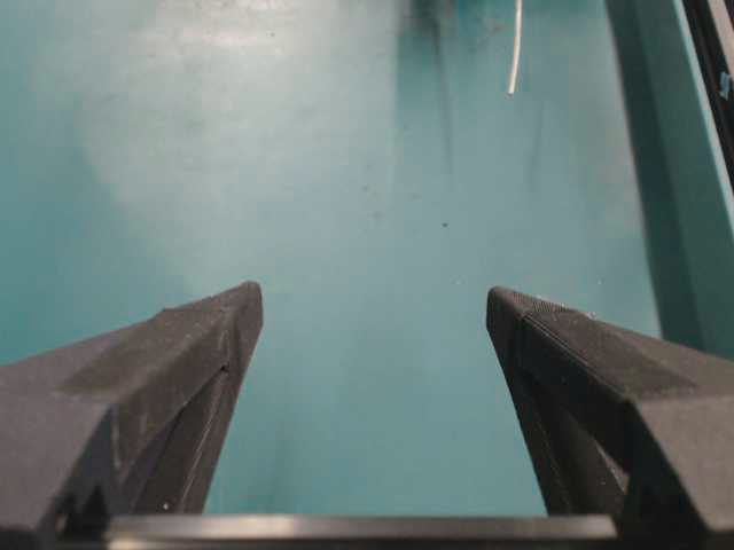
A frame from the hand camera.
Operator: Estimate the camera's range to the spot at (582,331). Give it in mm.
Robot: 122 millimetres
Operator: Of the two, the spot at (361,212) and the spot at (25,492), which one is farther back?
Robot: the spot at (361,212)
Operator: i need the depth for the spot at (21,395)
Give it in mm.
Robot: 92 millimetres
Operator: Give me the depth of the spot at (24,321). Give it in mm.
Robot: 254 millimetres
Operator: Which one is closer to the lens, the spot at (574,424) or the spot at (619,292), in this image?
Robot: the spot at (574,424)
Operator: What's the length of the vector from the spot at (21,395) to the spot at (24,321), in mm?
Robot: 177 millimetres
